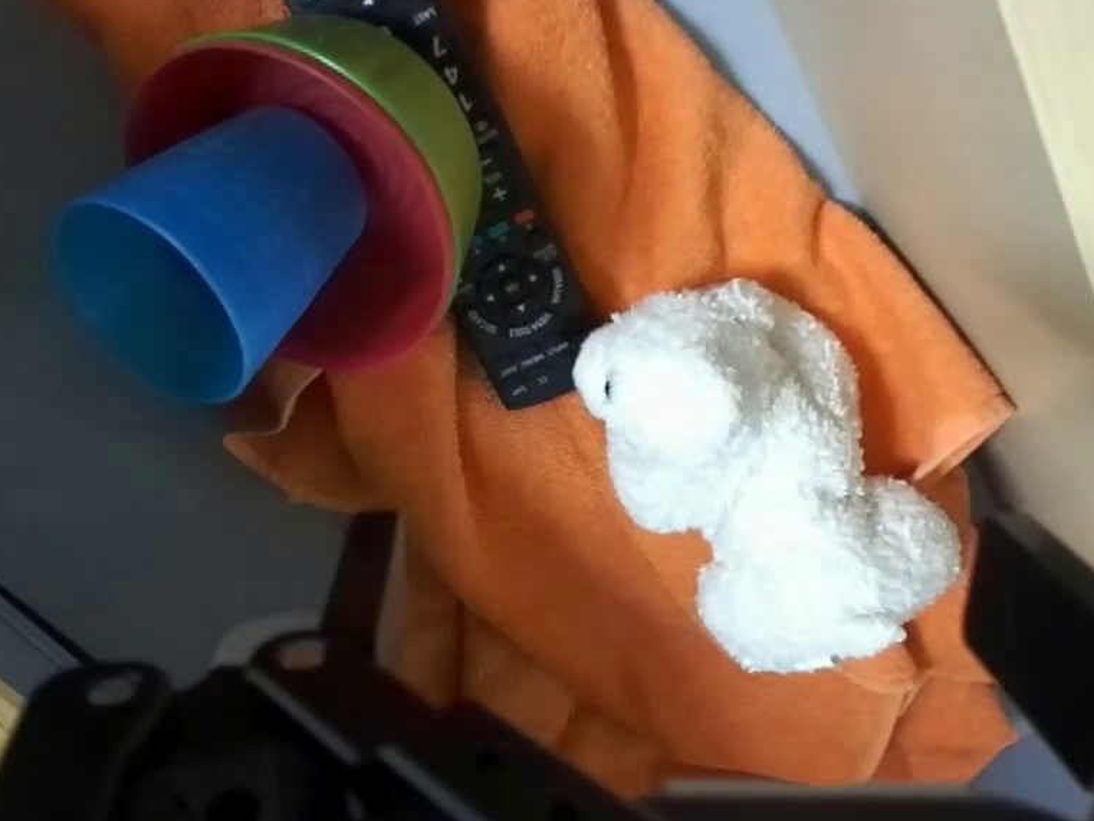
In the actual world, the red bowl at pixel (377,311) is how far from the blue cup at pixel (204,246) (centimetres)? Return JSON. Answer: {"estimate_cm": 7.8}
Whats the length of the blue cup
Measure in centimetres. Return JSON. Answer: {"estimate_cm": 9.9}
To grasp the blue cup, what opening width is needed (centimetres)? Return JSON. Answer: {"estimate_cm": 6.4}
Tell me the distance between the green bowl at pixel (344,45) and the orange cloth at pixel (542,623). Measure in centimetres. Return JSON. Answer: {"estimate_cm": 30.5}
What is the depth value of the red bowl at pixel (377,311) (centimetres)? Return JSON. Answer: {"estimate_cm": 36.1}
